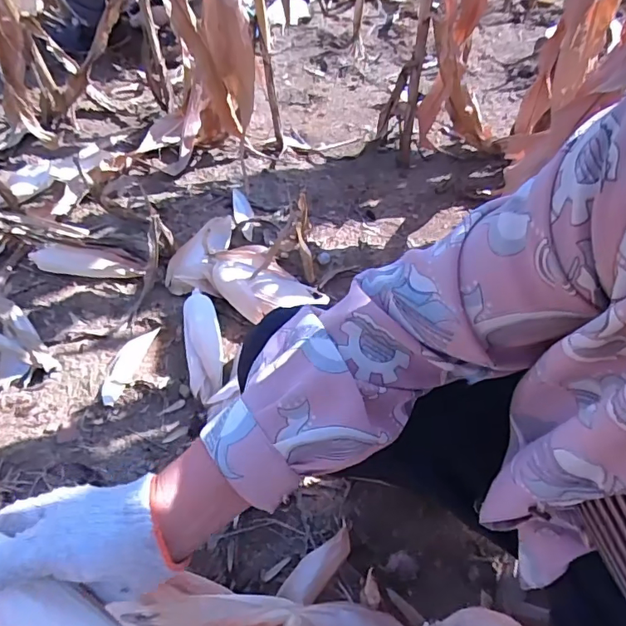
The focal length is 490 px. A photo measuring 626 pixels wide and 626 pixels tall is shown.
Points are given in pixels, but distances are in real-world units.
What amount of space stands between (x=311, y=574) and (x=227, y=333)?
425 mm

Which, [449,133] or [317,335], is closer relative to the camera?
[317,335]

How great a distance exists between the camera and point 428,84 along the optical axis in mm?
1440

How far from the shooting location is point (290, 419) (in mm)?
344

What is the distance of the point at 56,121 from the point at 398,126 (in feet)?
2.97

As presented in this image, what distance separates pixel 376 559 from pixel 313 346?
479mm

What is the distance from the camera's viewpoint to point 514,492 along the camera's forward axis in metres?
0.33

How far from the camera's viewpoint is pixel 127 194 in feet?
3.65

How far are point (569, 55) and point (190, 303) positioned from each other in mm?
820

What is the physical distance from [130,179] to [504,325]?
1.08 m

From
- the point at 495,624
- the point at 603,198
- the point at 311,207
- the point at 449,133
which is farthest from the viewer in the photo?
the point at 449,133

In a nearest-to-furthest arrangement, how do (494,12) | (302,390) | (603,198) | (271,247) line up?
(603,198)
(302,390)
(271,247)
(494,12)

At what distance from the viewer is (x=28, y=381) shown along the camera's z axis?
838mm

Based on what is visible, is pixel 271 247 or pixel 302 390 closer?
pixel 302 390

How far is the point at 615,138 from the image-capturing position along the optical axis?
219mm

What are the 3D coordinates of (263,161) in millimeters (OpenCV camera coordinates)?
(-120, -368, 1177)

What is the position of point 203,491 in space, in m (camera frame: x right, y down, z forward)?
(-0.072, 0.117, 0.334)

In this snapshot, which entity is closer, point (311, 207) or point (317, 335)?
point (317, 335)

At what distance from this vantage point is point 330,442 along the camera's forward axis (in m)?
0.34

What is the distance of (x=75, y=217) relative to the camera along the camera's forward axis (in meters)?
1.08

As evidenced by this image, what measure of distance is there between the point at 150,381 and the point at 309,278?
339 mm

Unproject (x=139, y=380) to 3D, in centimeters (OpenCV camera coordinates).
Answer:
(-29.3, 11.3, 84.6)

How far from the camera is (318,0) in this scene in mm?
1624
